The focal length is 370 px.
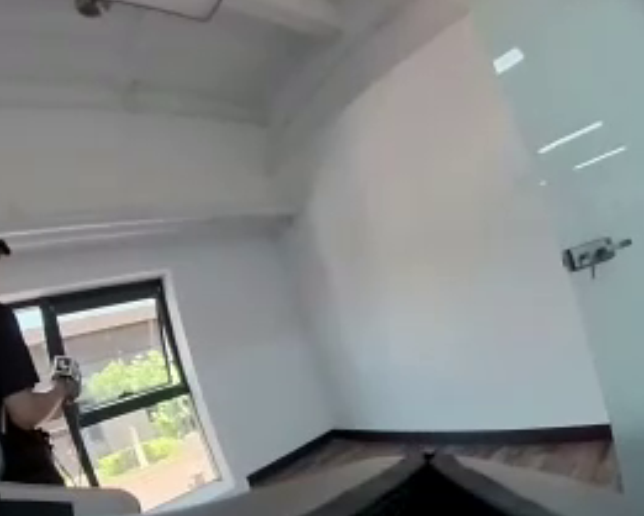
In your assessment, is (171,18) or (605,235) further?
(171,18)

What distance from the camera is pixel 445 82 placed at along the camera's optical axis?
195.0cm

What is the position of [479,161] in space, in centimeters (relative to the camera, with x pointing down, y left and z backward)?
(-53.3, -82.8, -184.8)

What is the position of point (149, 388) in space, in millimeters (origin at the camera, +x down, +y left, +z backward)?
(974, 1359, -2822)

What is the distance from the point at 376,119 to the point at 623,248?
71.66 inches

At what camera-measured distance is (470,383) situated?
2.077m

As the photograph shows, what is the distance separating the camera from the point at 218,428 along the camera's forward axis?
273.8 cm

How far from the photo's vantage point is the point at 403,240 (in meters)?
2.337

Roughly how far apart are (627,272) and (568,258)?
22.2 cm

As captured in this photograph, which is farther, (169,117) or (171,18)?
(169,117)

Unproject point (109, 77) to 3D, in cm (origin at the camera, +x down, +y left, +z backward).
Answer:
(-131.0, 163.8, -263.9)

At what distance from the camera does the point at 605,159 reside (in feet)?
3.156

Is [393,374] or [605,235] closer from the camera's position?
[605,235]

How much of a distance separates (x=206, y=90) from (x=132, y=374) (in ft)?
7.621

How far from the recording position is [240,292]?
10.321ft

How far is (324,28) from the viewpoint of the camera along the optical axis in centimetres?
261.2

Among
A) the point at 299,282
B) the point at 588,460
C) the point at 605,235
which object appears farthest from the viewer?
the point at 299,282

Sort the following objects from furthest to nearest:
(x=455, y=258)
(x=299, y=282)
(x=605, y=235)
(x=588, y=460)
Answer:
(x=299, y=282) > (x=455, y=258) > (x=588, y=460) > (x=605, y=235)

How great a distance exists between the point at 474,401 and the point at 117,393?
255.3 centimetres

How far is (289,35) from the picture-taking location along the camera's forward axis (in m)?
2.779

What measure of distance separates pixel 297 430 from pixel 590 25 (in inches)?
131.35

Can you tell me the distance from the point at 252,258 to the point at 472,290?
194.3 cm

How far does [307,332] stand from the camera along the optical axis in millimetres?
3334
